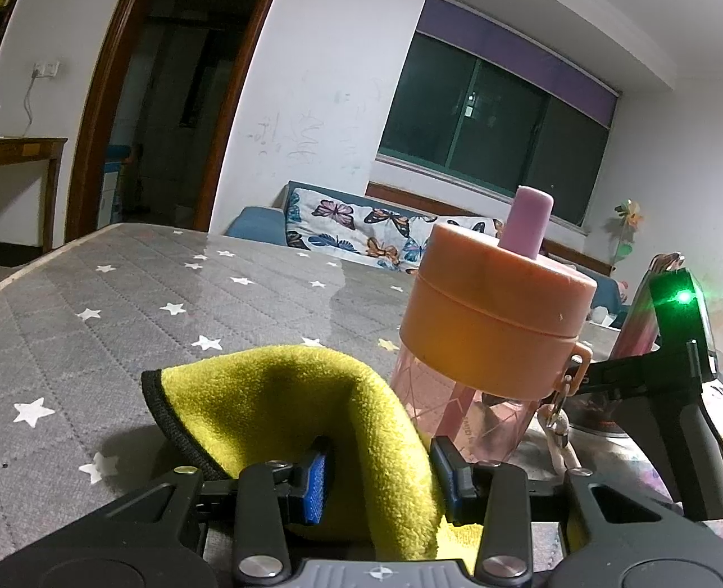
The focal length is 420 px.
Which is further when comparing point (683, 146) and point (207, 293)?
point (683, 146)

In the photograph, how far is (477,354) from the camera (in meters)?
0.154

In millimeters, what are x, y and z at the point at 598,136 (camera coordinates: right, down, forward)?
(2010, -1438, 3024)

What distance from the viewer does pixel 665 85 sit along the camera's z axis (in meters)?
2.290

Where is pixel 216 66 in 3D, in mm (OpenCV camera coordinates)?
(-1420, -2261, 3473)

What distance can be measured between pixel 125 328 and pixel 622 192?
11.410ft

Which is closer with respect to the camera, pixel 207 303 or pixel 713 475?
pixel 713 475

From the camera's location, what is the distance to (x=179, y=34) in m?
3.390

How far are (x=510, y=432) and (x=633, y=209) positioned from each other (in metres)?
3.168

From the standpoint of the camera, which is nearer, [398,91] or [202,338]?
[202,338]

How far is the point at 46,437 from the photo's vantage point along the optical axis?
150 mm

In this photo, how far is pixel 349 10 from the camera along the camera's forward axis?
73.62 inches

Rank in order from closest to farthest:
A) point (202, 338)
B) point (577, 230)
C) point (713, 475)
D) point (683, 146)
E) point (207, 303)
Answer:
1. point (713, 475)
2. point (202, 338)
3. point (207, 303)
4. point (683, 146)
5. point (577, 230)

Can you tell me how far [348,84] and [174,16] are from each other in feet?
8.351

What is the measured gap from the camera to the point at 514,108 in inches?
112.73

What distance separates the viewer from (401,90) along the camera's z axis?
269.1 cm

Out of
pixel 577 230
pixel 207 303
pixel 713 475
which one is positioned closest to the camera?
pixel 713 475

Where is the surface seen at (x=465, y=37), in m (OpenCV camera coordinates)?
(0.729, -1.929, 2.614)

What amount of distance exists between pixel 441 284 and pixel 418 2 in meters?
2.419

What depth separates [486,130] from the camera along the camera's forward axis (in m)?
2.883

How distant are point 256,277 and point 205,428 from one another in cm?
33.8

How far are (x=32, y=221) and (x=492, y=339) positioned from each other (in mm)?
2601

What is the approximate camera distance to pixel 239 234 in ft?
4.477
